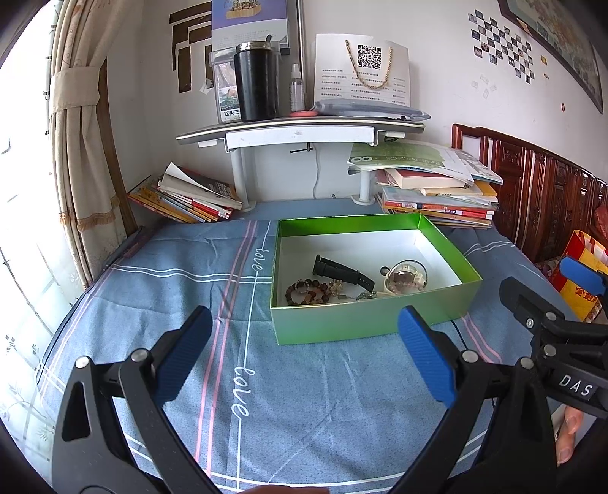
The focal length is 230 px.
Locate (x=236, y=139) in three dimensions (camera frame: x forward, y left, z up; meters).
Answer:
(0.352, 0.111, 0.169)

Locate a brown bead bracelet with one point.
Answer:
(305, 292)

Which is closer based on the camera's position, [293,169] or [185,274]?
[185,274]

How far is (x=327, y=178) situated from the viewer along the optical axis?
2.269 feet

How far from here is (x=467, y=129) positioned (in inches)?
22.69

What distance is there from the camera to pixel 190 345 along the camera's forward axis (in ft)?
0.279

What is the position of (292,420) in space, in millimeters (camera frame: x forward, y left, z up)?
(191, 11, -187)

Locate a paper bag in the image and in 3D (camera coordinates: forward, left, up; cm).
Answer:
(363, 73), at (42.3, -13.8, 38.5)

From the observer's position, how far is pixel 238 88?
0.349 metres

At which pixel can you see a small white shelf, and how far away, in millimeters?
(301, 132), 349 millimeters

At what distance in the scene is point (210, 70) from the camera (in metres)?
0.492

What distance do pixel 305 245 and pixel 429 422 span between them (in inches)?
13.90

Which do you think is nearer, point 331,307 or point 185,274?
point 331,307

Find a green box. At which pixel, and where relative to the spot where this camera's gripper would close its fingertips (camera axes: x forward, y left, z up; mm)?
(365, 321), offset (126, -73, -59)

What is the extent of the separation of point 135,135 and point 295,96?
1.608 feet

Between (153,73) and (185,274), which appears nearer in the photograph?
(185,274)

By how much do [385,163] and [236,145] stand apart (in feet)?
0.889

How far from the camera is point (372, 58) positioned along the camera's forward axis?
399mm

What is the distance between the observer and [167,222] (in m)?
0.591

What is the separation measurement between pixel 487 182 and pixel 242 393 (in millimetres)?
695

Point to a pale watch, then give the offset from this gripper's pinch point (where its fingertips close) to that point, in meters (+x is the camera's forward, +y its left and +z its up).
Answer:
(402, 279), offset (0.205, -0.154, -0.024)

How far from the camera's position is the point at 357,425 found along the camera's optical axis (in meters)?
0.181

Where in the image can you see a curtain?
[79,133]
